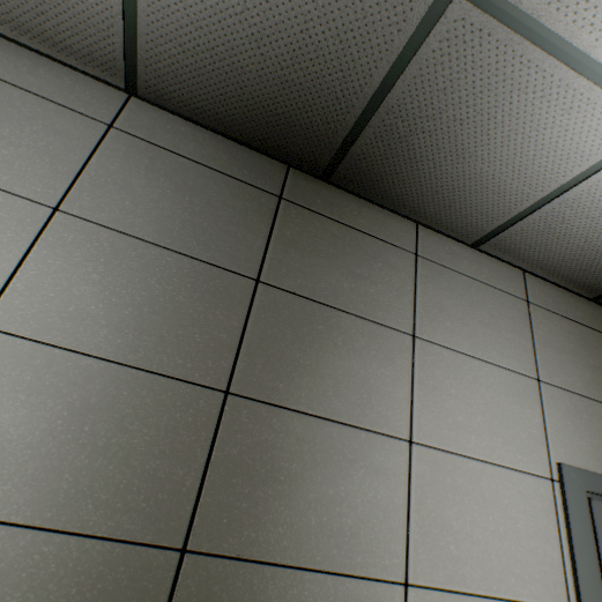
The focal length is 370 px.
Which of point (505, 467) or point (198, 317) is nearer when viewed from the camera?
point (198, 317)

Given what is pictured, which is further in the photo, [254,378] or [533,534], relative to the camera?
[533,534]

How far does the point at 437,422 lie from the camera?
1.69 m

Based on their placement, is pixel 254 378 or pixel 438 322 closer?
pixel 254 378

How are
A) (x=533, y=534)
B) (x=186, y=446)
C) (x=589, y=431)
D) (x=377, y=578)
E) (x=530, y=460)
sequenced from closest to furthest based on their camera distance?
(x=186, y=446) → (x=377, y=578) → (x=533, y=534) → (x=530, y=460) → (x=589, y=431)

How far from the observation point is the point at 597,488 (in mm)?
1875

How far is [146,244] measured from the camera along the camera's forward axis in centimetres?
148

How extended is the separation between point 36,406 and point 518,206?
86.9 inches

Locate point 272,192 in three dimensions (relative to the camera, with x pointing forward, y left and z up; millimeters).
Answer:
(1816, 144, 544)

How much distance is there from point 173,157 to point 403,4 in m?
1.10

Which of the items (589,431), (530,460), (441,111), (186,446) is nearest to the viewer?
(186,446)

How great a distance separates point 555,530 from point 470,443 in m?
0.54

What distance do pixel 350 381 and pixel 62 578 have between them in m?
1.11

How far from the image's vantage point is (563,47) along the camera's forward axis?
1231mm

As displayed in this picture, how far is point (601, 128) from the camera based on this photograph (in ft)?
4.73

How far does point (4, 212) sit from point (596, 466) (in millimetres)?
2935

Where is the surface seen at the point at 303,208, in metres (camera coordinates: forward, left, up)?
(1.85, -0.01, 0.47)

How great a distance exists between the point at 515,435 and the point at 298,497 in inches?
45.8

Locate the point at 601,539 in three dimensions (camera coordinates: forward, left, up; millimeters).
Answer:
(1780, -1406, -1109)

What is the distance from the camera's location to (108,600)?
3.50ft

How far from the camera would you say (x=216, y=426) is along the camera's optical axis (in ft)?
4.38

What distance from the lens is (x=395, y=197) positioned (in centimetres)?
196

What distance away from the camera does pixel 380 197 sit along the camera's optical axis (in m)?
1.98
